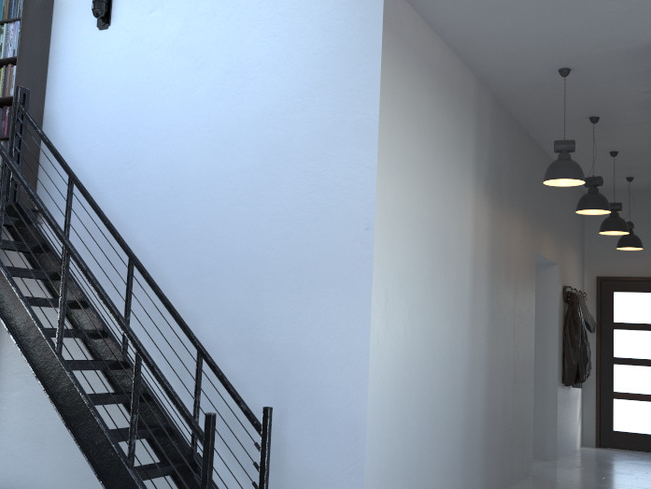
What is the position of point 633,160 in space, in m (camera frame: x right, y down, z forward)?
(3.36, -0.92, 9.27)

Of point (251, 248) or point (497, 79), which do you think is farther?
point (497, 79)

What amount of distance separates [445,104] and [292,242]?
1710 millimetres

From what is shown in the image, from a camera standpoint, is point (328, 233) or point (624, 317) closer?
point (328, 233)

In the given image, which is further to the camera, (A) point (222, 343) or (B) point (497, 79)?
(B) point (497, 79)

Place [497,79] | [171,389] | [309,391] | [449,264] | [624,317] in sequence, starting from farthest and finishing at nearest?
[624,317]
[497,79]
[449,264]
[309,391]
[171,389]

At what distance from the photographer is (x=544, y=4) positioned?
5118 mm

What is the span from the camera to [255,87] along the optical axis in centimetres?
510

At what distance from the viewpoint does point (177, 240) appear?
522 cm

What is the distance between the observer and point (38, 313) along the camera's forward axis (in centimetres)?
566

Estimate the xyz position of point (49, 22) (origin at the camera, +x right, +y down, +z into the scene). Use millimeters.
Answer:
(-2021, -1619, 5906)

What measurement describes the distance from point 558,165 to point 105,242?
3294 mm

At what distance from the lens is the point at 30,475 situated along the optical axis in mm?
5519

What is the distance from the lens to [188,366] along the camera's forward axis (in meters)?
5.07

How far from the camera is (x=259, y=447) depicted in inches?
176

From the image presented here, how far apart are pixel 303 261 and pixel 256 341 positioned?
0.56m

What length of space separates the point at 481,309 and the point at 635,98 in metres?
2.20

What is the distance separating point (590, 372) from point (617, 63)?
5.01m

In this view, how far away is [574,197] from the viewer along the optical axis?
34.9 ft

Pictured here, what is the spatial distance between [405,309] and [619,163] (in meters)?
5.31

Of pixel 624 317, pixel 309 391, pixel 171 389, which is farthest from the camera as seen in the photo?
pixel 624 317

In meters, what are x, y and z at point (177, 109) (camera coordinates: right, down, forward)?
(-0.96, -0.88, 5.34)

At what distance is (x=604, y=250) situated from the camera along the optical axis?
36.7 feet
